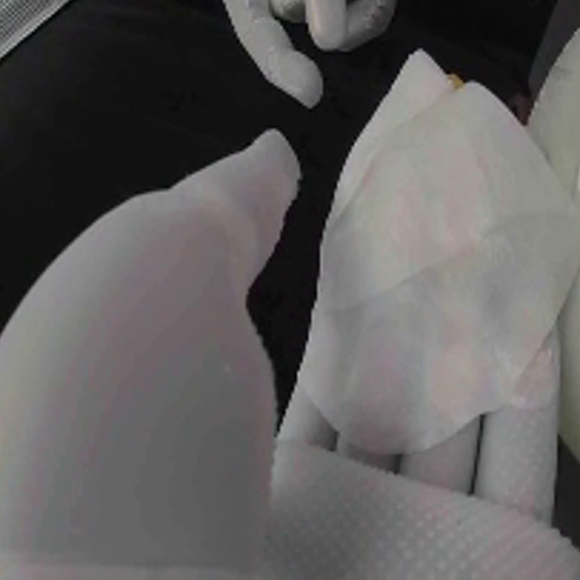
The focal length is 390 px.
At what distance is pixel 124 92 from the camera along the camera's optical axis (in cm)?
86.9

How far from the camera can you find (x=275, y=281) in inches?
26.38

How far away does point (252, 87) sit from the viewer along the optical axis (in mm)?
881

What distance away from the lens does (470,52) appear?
0.903 m

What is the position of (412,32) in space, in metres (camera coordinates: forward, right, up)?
(0.928, 0.341, 0.547)

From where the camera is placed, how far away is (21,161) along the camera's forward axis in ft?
2.530

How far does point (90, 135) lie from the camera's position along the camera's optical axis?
807 mm

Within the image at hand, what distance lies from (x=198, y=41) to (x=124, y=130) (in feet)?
1.049

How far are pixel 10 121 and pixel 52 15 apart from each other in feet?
1.498

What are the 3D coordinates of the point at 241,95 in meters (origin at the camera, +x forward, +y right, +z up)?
(0.866, -0.112, 0.369)

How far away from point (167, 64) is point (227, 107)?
23.2cm

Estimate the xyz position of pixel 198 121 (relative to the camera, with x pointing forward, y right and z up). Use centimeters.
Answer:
(82.8, -20.5, 30.7)

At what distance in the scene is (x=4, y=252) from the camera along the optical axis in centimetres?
66.9

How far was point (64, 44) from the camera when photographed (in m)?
0.968

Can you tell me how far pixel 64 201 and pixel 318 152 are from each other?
0.552 m

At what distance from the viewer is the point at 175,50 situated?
37.06 inches
